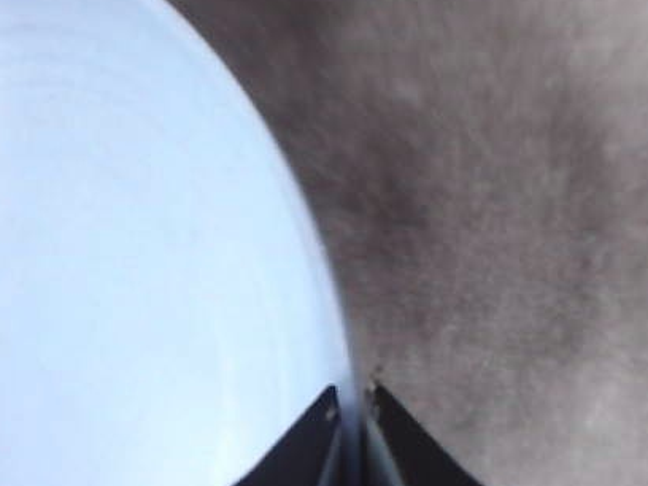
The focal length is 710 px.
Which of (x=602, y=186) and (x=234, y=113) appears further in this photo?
(x=602, y=186)

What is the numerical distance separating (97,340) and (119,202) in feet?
0.114

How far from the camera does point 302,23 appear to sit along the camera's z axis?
0.765 feet

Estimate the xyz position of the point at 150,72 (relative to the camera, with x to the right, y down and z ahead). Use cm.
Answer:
(-3.8, -3.7, 16.1)

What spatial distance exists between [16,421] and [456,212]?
0.431 ft

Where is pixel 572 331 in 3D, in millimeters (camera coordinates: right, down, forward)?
(66, 24, 188)

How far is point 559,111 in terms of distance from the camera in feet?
0.632

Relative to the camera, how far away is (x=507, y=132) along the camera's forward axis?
19.9 cm

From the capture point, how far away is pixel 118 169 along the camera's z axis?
6.64 inches

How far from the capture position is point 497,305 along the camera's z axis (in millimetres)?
198

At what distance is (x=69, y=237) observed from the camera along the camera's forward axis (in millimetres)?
177

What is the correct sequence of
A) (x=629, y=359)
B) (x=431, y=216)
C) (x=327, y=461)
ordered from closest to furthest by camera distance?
(x=327, y=461) → (x=629, y=359) → (x=431, y=216)

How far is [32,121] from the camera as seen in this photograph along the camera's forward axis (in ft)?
0.578

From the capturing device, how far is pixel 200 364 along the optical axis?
0.165 m

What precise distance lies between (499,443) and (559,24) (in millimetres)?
116

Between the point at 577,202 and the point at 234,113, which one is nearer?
the point at 234,113

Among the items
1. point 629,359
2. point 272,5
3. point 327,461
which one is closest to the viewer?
point 327,461

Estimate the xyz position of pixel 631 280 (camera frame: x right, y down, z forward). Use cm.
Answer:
(7.9, 1.0, 18.2)

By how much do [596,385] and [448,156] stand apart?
7.5 centimetres

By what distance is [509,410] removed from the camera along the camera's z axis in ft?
0.641

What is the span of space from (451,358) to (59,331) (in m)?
0.106

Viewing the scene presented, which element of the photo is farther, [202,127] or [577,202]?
[577,202]

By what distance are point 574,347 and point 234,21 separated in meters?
0.153
